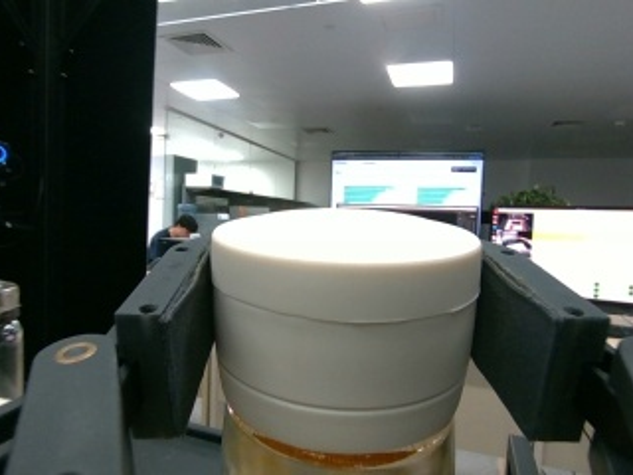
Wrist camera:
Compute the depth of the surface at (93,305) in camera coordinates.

4.2 feet

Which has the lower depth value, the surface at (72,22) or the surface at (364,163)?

the surface at (72,22)

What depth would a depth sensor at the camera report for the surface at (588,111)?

14.7 feet

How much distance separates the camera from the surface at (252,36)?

11.2 feet

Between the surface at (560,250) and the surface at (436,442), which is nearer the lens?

the surface at (436,442)

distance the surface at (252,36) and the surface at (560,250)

9.1 feet

